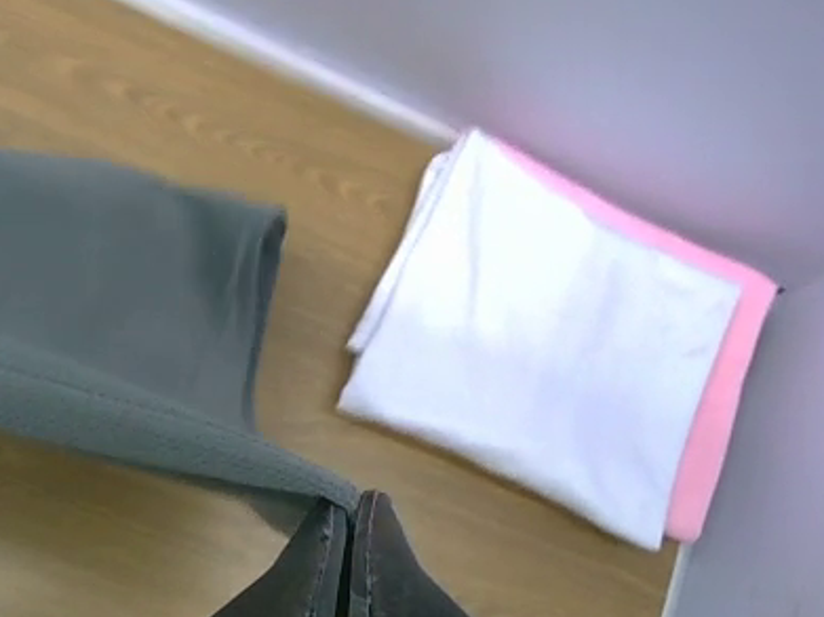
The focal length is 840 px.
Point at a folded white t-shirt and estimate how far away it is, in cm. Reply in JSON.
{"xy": [540, 331], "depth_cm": 54.8}
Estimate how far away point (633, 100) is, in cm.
50.1
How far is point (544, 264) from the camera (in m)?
0.56
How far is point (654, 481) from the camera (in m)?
0.56
